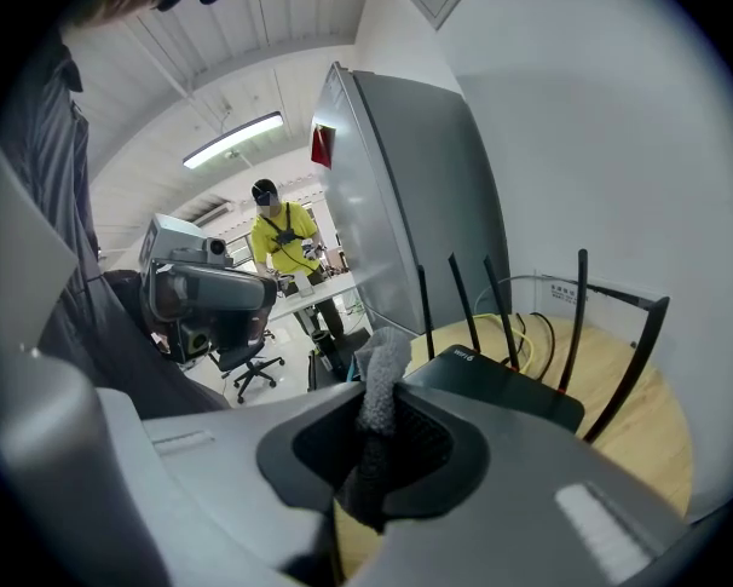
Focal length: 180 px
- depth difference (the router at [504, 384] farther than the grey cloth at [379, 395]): 12 centimeters
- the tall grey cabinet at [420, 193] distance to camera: 45 centimeters
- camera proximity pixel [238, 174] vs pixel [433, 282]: pixel [433, 282]
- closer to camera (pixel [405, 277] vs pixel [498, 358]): pixel [498, 358]
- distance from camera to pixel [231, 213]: 330 centimeters
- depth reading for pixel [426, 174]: 45 centimeters
